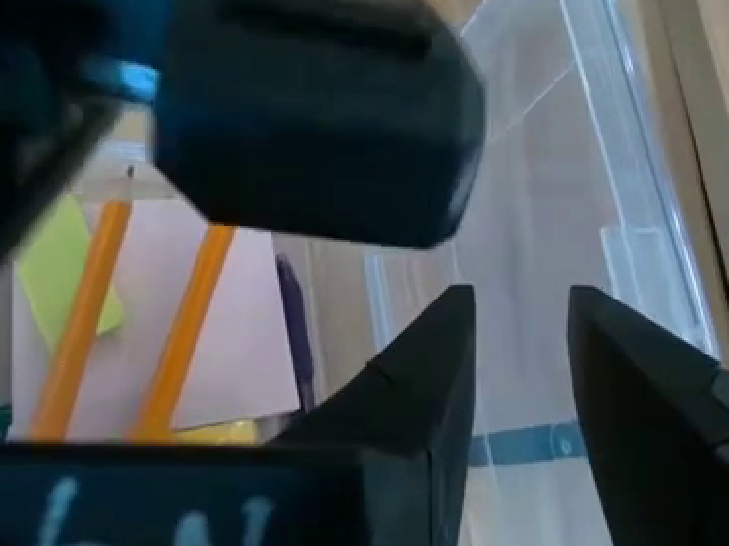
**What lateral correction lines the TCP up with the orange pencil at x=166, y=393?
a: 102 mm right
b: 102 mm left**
b

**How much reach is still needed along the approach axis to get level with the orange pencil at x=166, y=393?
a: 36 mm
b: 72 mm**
b

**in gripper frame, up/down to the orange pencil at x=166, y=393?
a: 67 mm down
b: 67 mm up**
a

